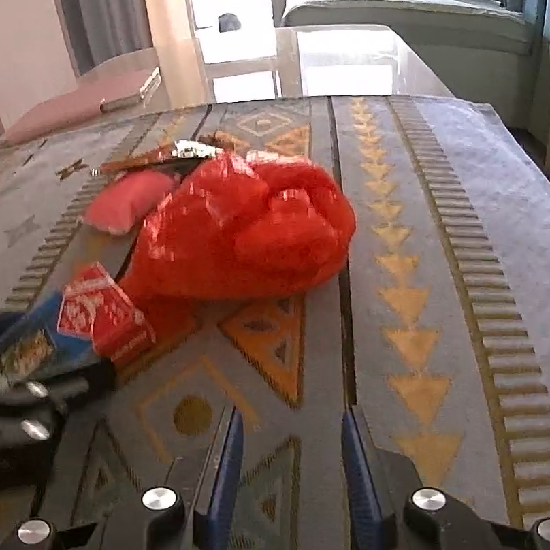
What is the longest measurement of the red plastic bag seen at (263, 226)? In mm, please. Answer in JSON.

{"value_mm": 105}

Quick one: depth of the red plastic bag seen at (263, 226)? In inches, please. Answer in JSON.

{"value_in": 6.8}

